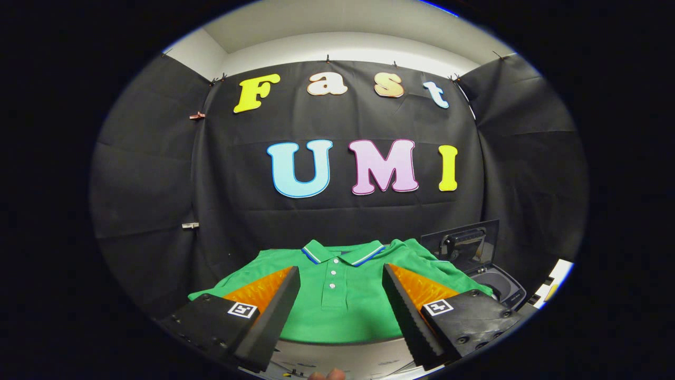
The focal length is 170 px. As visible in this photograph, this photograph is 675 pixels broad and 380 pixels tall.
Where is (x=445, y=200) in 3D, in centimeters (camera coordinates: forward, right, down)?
(88.1, 61.3, 2.2)

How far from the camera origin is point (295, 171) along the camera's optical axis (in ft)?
2.688

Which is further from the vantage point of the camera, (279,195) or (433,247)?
(279,195)

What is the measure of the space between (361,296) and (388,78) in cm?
122.2

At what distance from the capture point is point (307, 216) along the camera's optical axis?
2.771ft

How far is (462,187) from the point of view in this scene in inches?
34.47

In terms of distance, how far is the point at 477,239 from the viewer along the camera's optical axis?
43.8cm

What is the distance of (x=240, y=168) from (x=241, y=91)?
58.4cm

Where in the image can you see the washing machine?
(501, 287)

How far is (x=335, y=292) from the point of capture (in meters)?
0.216

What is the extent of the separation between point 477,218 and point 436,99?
0.953 m

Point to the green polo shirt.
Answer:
(343,305)

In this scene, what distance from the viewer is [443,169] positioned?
2.833ft

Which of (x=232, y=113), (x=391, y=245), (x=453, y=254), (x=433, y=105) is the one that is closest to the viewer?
(x=391, y=245)

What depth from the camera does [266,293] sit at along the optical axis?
91 millimetres

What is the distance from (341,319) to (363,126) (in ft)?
2.963

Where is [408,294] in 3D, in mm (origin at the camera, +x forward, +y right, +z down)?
(90, 44, 73)

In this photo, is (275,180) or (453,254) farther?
(275,180)

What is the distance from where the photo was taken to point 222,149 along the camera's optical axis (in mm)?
762
